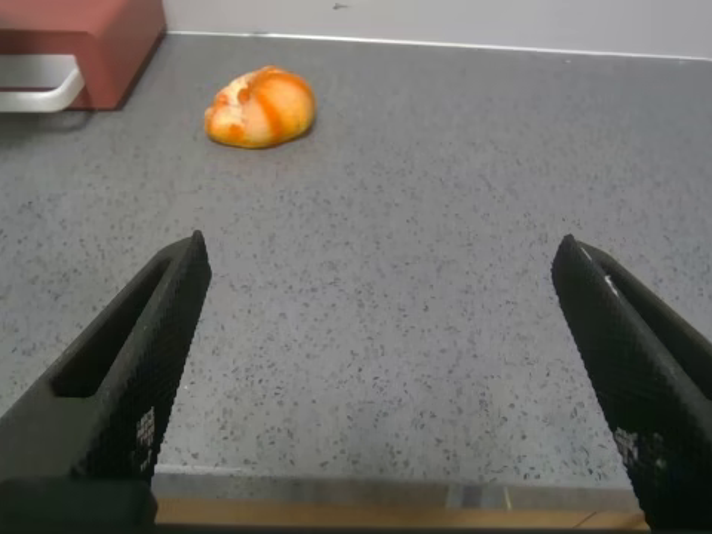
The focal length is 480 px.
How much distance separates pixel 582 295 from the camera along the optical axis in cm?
11.1

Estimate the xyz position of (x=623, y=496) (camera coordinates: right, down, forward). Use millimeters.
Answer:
(138, 118, 248)

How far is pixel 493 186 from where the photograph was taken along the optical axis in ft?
1.379

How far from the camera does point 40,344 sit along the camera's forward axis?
0.942ft

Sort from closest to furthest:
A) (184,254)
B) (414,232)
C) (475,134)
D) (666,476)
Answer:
(666,476), (184,254), (414,232), (475,134)

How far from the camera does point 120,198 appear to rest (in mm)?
386

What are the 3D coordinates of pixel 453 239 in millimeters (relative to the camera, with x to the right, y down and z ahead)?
(74, -21, 371)

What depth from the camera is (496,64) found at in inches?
23.48

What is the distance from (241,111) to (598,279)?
1.255 feet

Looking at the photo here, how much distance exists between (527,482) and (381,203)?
0.754 feet

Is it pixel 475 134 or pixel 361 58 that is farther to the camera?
pixel 361 58

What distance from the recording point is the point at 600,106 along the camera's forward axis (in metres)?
0.533

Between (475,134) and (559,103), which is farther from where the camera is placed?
(559,103)

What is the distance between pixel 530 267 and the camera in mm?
353

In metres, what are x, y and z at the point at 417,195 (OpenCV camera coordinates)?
(0.051, -0.060, 0.405)

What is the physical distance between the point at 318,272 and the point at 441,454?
0.484 feet

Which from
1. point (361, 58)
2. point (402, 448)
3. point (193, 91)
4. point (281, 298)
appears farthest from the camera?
point (361, 58)

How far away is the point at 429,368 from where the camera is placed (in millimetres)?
290

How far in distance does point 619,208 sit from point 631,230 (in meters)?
0.028

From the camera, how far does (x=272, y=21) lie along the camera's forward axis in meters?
0.610

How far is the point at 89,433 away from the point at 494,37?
67.5 centimetres

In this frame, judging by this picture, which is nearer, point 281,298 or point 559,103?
point 281,298

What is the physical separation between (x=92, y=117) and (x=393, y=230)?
0.328 m
